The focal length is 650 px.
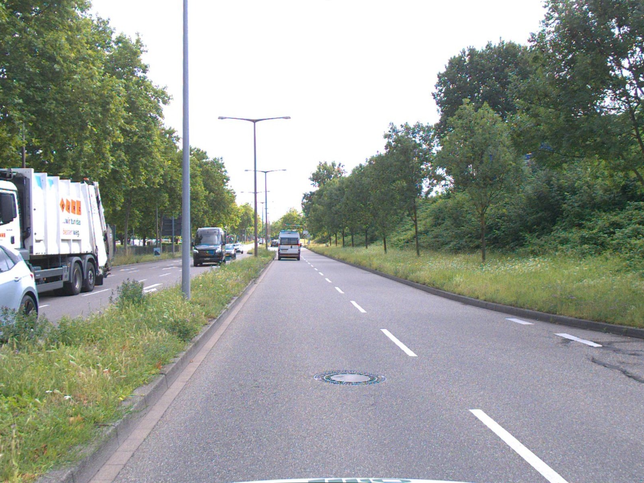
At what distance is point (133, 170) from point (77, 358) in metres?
36.8

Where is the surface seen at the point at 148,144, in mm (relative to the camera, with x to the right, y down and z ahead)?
(-11481, -6114, 42946)

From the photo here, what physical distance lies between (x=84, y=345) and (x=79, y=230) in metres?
14.1

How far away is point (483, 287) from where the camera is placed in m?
18.9

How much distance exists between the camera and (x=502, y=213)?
35.4m

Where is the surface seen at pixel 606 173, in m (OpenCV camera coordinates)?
(7.00, -1.59, 15.93)

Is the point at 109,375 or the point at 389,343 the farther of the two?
the point at 389,343

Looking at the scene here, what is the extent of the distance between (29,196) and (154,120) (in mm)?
28348

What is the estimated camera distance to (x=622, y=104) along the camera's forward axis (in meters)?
17.8

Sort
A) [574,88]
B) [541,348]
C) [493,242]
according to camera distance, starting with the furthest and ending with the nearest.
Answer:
[493,242]
[574,88]
[541,348]

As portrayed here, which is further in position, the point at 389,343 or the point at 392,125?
the point at 392,125

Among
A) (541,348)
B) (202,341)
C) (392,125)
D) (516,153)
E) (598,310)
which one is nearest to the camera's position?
(202,341)

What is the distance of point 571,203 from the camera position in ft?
99.3

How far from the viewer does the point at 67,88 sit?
28959mm

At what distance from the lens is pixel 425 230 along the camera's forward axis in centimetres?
6379

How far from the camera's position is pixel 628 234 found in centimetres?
2403

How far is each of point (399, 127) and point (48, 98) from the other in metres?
24.9

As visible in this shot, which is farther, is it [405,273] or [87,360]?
[405,273]

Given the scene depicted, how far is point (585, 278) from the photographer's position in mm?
19878

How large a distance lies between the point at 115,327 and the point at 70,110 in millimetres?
21682

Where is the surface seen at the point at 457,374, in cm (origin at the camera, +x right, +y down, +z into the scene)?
(166, 155, 798)

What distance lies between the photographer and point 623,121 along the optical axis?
14.8 meters

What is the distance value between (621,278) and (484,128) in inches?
539
